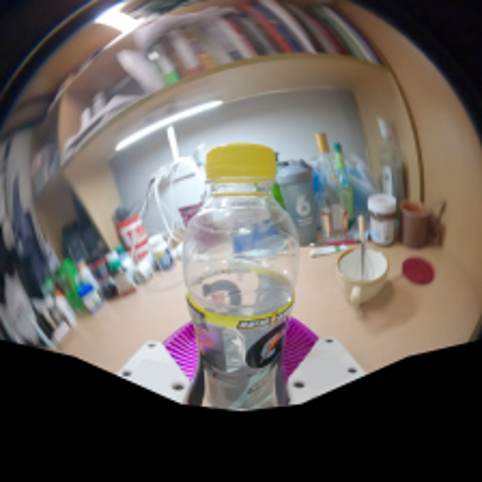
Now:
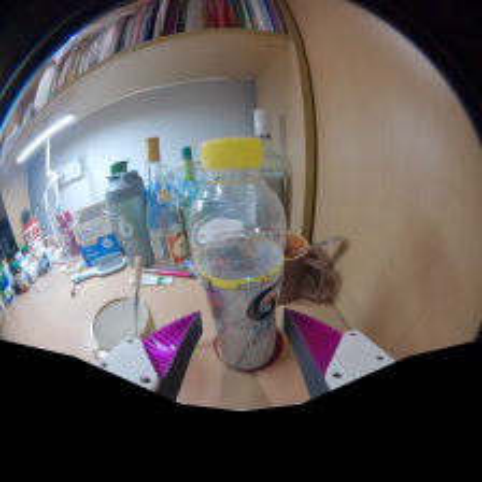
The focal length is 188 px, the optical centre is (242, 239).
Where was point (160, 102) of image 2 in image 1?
[273, 104]
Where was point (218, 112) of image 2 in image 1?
[325, 115]
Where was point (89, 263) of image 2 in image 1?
[242, 250]
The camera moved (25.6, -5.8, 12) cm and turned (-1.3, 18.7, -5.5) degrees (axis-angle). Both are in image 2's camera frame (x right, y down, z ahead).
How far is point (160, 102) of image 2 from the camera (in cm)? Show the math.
Match in image 1: (273, 104)
Lens distortion: too large to triangulate
Depth ≈ 45.1 cm
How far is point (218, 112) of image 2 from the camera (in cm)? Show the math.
Match in image 1: (325, 115)
Lens distortion: too large to triangulate
Depth ≈ 51.4 cm
